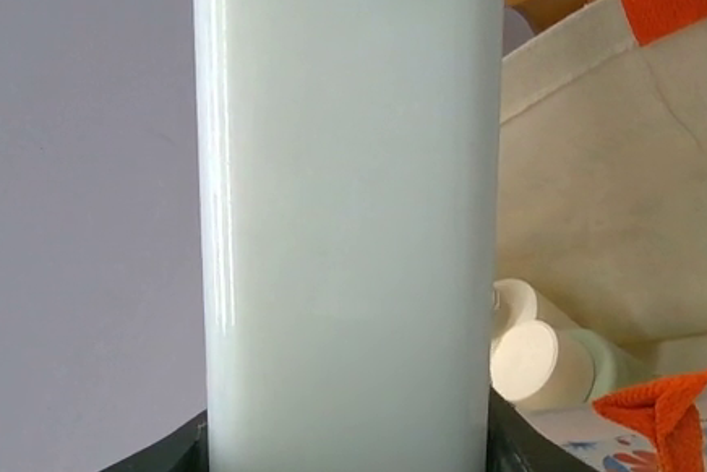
distance from fingertips to the white bottle at (349, 38): 8.3 cm.
the canvas bag at (702, 172) depth along approach from fingertips: 18.9 cm.
left/right shift for the canvas bag at (702, 172): 17.4 cm to the right.
